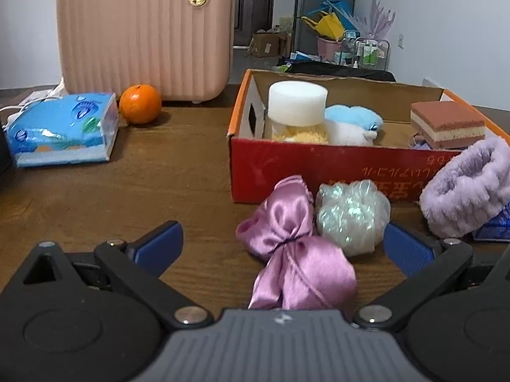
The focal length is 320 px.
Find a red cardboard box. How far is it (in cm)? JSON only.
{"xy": [400, 171], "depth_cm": 27.5}
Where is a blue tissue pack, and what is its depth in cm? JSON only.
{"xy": [74, 127], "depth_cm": 30.0}
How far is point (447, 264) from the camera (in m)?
0.079
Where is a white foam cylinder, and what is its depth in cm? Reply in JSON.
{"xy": [294, 102], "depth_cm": 29.9}
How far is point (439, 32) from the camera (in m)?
1.332
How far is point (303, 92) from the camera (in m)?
0.309
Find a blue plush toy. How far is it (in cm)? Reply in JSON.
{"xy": [374, 121], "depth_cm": 40.9}
